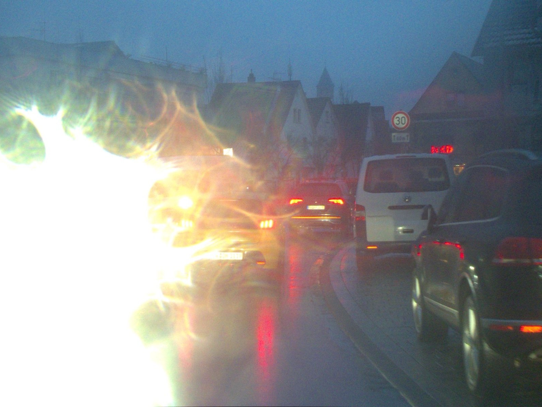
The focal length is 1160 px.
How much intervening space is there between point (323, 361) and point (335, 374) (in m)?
0.65

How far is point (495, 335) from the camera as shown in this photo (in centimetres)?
783

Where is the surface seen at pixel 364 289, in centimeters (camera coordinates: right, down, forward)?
(134, 122, 1662)

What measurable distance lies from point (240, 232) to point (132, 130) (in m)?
61.1

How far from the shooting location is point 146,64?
260 ft

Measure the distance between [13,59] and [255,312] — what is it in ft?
177

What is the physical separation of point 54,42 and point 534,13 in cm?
3256

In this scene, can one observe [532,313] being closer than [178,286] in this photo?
Yes

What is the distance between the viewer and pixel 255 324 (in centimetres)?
1748

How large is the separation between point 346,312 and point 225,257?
13.4 ft

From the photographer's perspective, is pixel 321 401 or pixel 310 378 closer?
pixel 321 401

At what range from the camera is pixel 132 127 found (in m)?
77.8

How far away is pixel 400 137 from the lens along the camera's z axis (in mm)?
35535

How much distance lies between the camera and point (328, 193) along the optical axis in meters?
33.9

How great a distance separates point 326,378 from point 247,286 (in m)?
8.15

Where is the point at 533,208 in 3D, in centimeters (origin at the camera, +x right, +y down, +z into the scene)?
(168, 3, 745)

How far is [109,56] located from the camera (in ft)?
247

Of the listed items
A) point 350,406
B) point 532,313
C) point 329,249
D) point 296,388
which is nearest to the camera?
point 532,313

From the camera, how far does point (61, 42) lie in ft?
231

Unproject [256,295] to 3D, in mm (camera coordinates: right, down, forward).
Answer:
(-218, 1381, 17482)

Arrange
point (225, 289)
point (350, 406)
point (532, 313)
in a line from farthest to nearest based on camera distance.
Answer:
point (225, 289) → point (350, 406) → point (532, 313)

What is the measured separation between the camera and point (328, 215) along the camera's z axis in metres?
33.8

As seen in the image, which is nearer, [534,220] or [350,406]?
[534,220]
